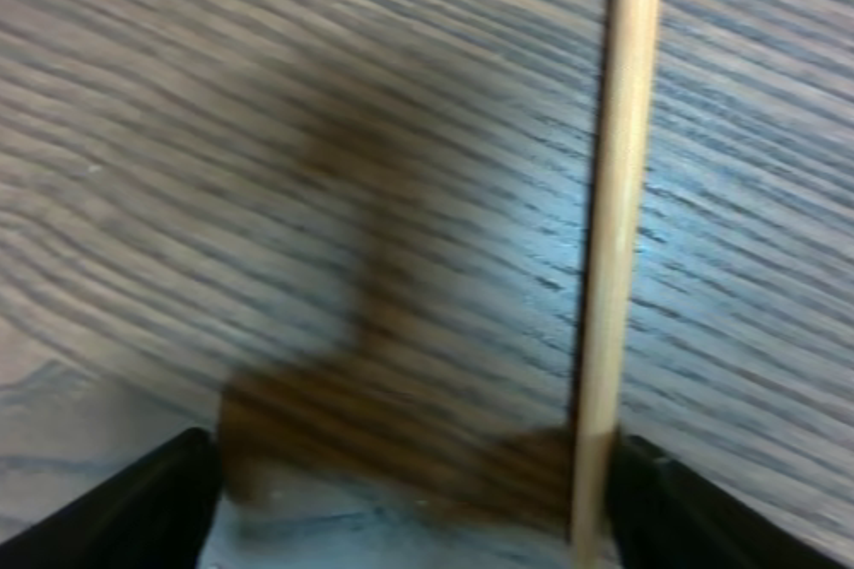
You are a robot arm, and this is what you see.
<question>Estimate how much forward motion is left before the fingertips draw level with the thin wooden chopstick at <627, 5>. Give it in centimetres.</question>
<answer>3.4</answer>
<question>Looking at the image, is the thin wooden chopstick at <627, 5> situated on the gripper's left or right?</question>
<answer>right</answer>
